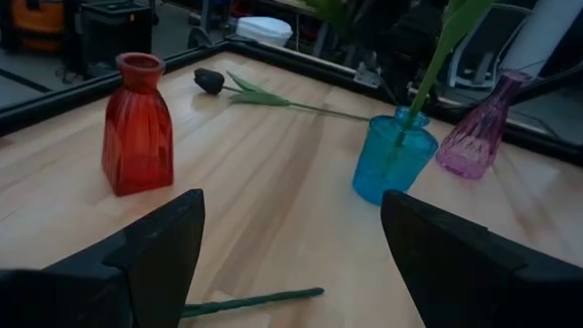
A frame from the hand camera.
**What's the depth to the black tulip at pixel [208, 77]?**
49.1 centimeters

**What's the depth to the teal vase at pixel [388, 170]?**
32.5 centimeters

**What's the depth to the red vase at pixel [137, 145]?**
26.5 centimeters

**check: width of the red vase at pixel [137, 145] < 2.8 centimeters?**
No

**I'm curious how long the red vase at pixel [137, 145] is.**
11.6 centimeters

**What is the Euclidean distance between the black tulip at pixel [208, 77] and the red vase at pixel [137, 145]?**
24.9 centimeters

